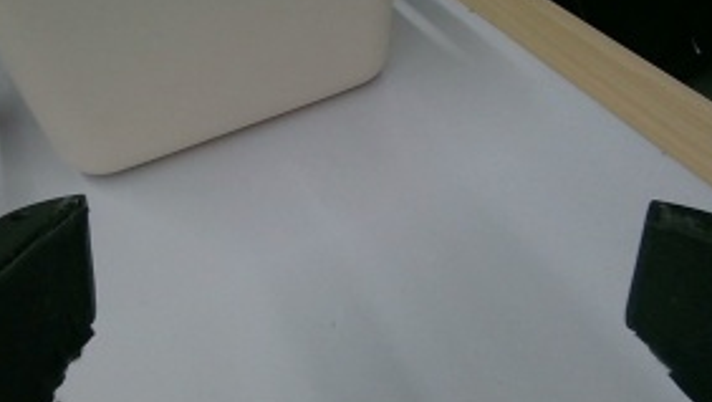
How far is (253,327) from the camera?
286 millimetres

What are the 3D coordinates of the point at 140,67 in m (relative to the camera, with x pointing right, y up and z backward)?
(-0.121, 0.075, -0.293)

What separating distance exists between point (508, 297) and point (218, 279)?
157 millimetres

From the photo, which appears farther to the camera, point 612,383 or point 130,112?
point 130,112

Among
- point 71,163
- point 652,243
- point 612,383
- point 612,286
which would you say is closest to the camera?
point 652,243

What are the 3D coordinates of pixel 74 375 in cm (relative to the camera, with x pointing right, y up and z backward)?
(-14.2, -8.8, -26.9)

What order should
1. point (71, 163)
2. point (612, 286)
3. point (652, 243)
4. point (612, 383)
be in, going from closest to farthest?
point (652, 243)
point (612, 383)
point (612, 286)
point (71, 163)

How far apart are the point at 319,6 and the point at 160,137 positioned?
129mm

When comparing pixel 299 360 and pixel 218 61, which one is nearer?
pixel 299 360

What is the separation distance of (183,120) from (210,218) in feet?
0.21

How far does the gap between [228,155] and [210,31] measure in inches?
3.69

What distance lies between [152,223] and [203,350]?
94 millimetres

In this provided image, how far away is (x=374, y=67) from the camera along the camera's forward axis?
39.1 cm

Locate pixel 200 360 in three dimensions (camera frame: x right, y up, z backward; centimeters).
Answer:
(-7.9, -8.0, -27.5)

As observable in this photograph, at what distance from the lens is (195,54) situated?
1.004 feet

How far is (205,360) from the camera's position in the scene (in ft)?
0.90

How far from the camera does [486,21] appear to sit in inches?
18.04

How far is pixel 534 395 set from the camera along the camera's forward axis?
0.26 metres

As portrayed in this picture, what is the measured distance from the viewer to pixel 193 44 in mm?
300

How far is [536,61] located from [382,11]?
137mm

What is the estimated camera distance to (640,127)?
401mm

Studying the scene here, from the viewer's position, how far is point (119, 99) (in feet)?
0.99

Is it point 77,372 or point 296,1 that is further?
point 296,1
